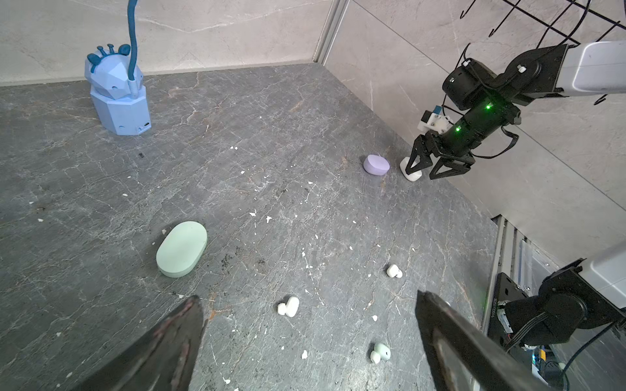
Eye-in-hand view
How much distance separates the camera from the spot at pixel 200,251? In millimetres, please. ~254 mm.
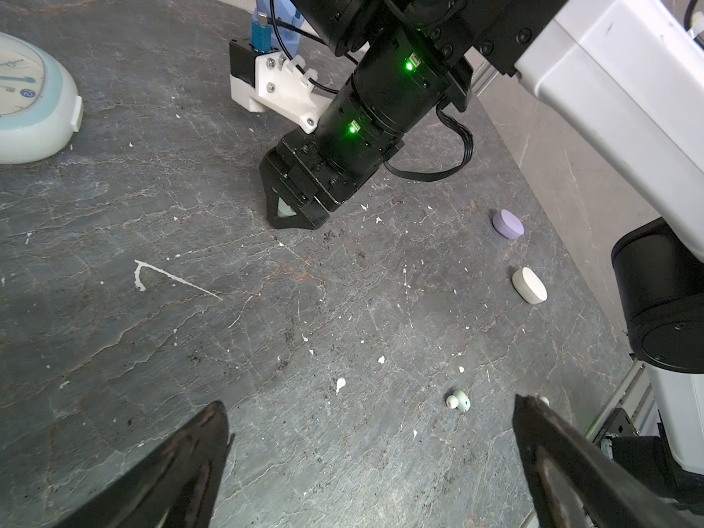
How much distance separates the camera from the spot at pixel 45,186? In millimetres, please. ~246 mm.
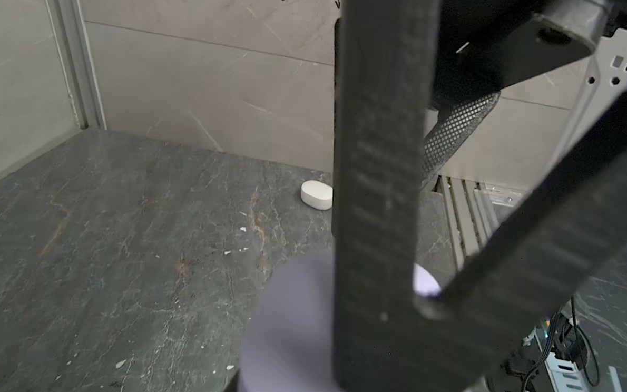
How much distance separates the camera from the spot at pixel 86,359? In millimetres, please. ~399 mm.
